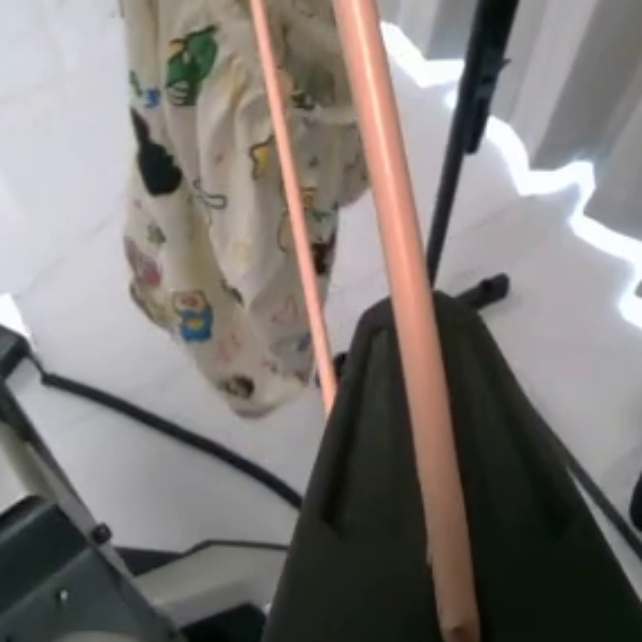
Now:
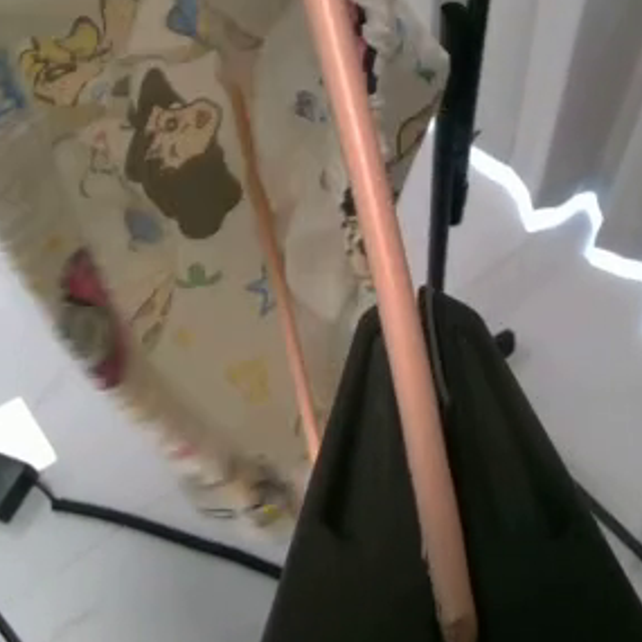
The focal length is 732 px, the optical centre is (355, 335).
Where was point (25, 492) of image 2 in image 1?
[18, 361]
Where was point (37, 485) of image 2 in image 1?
[29, 357]
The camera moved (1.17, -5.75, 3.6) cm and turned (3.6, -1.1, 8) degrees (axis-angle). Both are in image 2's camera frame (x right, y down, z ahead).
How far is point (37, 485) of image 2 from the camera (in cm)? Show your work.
In image 1: (29, 357)
Lens distortion: small
Without the rotation = (29, 357) rotated by (-3.6, 1.1, -8) degrees = (53, 447)
Parallax in y = 447 - 485 = -38 px
Pixels from centre = 447 - 335 = 112 px
Depth = (focal length × move down - pixels from centre × move ahead) / parallax = (732 × (-5.75) - 112 × 3.6) / (-38) = (-4209 - 403.2) / (-38) = -4612.2 / (-38) = 121.4 cm
